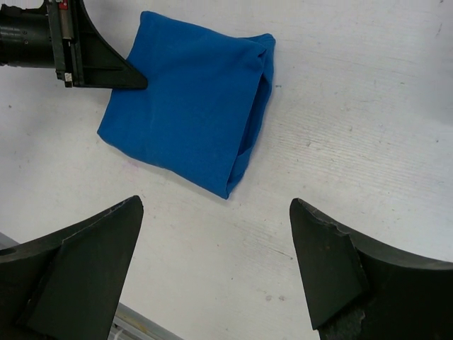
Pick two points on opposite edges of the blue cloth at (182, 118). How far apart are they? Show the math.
Real size ≈ 17.4 cm
Edges: (165, 168), (214, 32)
Size in the image = √((214 - 165)² + (168 - 32)²) = 145 px
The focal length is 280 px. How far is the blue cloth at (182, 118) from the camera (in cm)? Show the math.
Distance from the camera = focal length × real size / size in the image = 280 × 17.4 / 145 = 33.6 cm
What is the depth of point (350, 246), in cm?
8.3
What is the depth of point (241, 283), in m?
0.34
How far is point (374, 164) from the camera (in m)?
0.29
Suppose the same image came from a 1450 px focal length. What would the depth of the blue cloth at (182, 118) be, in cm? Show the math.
Distance from the camera = focal length × real size / size in the image = 1450 × 17.4 / 145 = 174.0 cm
